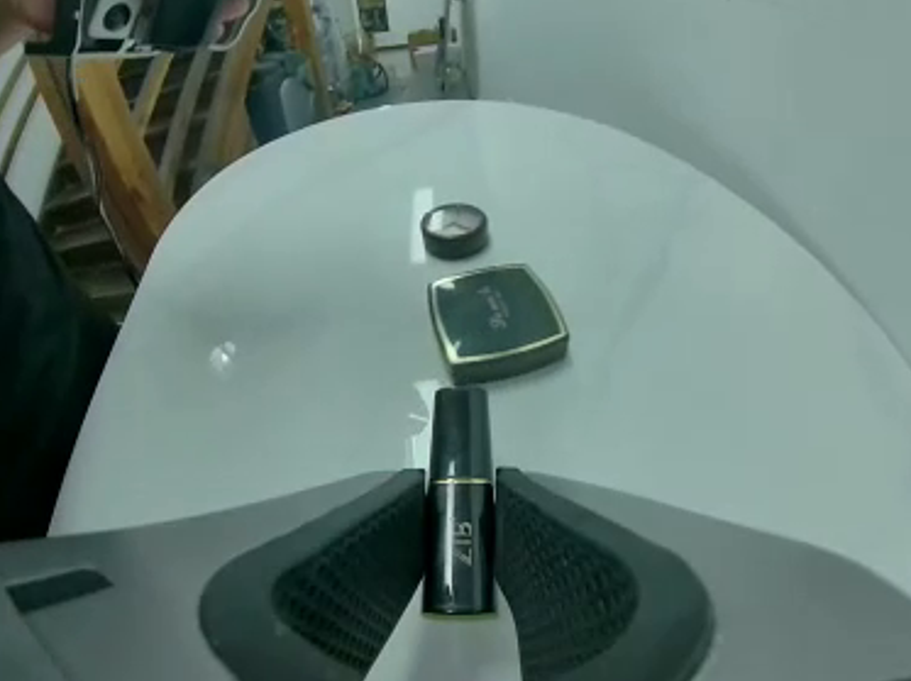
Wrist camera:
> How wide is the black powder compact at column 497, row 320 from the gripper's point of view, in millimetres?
~66 mm
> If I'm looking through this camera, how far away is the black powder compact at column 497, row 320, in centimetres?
~18.9 cm
